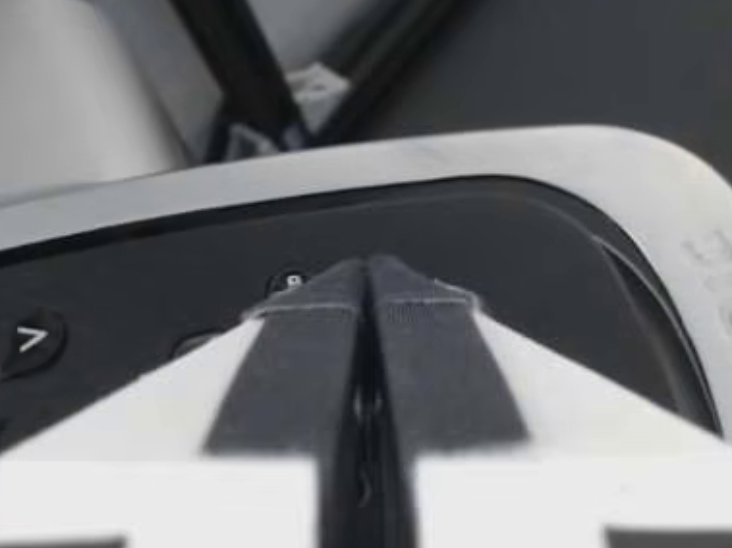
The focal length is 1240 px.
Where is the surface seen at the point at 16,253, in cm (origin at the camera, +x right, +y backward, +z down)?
(-5.5, -19.3, -0.3)

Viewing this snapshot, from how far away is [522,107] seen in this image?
1.741 feet

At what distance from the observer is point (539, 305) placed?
0.185 m

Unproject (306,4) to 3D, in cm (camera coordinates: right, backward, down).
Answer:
(-2.4, -49.7, -10.9)

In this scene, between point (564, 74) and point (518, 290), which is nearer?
point (518, 290)

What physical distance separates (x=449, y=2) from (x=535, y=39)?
0.042 meters

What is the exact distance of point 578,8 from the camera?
1.777 ft

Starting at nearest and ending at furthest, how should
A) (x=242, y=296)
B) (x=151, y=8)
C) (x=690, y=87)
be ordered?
(x=242, y=296) → (x=151, y=8) → (x=690, y=87)

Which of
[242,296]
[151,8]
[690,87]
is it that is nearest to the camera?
[242,296]

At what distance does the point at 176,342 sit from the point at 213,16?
10.05 inches

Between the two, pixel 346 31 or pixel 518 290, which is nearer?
pixel 518 290

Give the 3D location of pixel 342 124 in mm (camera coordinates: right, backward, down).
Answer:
(-10, -517, -63)

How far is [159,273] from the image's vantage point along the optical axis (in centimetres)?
18.9

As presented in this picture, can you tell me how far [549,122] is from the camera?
526 millimetres

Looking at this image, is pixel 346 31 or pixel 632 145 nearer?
pixel 632 145

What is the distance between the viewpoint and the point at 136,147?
229 mm

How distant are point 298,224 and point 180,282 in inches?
0.79

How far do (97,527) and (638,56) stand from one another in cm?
49.4

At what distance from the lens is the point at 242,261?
0.620 ft

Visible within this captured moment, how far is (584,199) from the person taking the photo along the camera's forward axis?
19.6cm

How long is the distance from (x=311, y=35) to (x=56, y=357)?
1.135ft

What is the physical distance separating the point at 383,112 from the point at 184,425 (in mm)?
469

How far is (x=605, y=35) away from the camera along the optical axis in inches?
21.03
